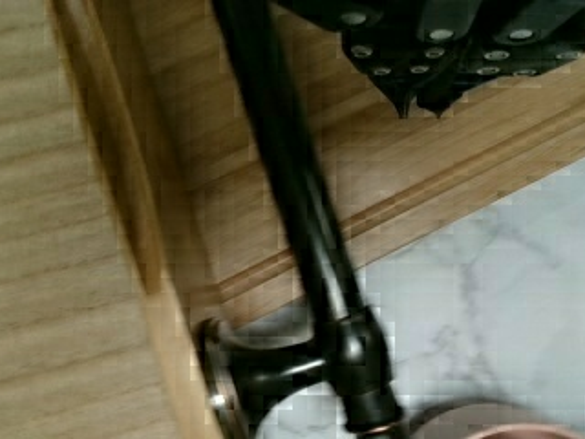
**Question:** Depth estimate for point (92, 172), please.
**Answer:** Estimated at 28 cm.

**Question:** Tell me the distance from the camera to point (443, 247).
**Answer:** Maybe 29 cm.

**Question:** Which is the more distant of point (187, 236) and point (551, 374)?
**Answer:** Looks like point (551, 374).

**Question:** Give me the difference in range between point (176, 158) and point (218, 348), the first being farther.
**Answer:** 8 cm, approximately.

**Question:** Give the 3D distance separating point (92, 172) and point (187, 236).
**Answer:** About 7 cm.

